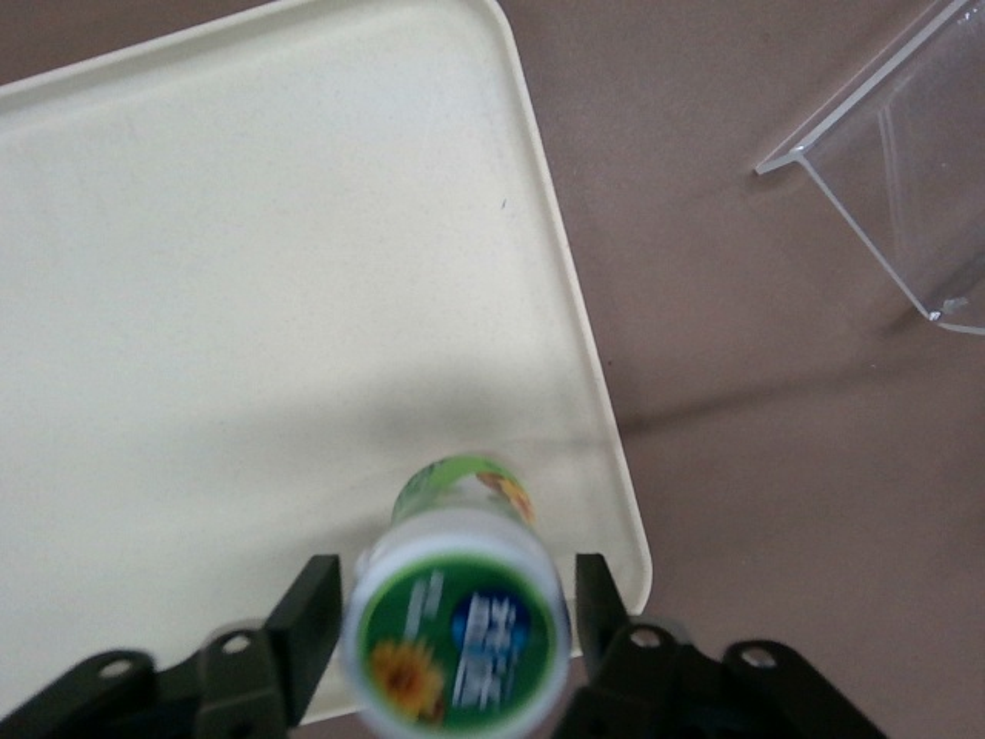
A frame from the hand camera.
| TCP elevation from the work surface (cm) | 8.7 |
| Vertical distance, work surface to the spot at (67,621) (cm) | 0.0 |
